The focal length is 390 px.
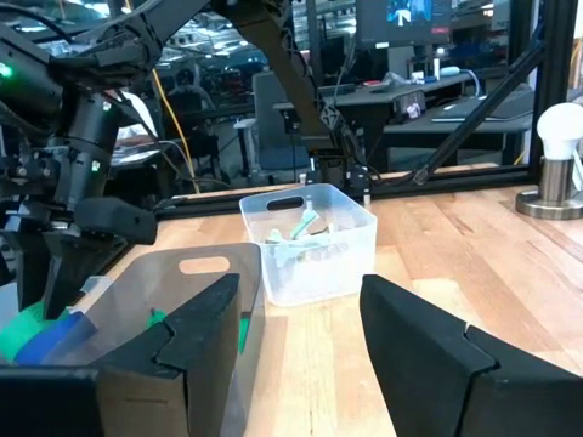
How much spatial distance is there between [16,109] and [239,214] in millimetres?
504

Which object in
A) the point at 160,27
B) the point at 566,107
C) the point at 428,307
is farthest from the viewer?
the point at 566,107

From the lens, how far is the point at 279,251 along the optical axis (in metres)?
0.420

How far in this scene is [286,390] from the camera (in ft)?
1.089

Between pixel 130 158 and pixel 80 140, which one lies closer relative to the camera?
pixel 80 140

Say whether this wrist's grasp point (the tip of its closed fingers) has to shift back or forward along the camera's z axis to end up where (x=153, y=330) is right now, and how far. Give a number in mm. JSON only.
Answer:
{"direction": "back", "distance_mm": 39}

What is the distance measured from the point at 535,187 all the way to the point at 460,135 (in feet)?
0.526

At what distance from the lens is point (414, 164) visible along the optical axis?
1080 millimetres

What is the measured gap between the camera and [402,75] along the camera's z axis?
4.809ft

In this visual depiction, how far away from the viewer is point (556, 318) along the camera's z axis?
38.4 centimetres

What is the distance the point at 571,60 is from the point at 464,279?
0.464 m

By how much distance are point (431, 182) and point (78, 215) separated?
0.638m

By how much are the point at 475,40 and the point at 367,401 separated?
12.012 ft

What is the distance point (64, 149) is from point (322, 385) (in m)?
0.290

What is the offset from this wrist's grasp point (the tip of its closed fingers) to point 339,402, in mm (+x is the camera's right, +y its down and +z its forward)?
(36, 127, 205)

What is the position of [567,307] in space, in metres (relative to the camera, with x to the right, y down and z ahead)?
(0.267, 0.087, 0.398)

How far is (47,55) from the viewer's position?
0.308 metres

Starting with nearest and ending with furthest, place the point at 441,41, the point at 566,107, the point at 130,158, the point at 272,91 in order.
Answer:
the point at 566,107
the point at 441,41
the point at 130,158
the point at 272,91

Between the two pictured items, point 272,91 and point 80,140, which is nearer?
point 80,140

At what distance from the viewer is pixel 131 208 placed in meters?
0.297

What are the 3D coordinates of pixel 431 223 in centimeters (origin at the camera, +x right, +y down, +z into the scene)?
(21.6, 0.9, 62.5)

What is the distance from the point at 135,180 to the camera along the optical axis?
7.164ft

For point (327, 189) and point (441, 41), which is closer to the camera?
point (327, 189)

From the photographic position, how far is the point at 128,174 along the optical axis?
2.176 m

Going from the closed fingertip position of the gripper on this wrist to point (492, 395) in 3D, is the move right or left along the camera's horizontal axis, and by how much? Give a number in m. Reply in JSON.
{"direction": "right", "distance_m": 0.025}

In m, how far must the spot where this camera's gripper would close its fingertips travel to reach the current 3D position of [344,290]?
0.363

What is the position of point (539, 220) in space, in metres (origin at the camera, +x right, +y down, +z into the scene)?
(0.359, 0.003, 0.594)
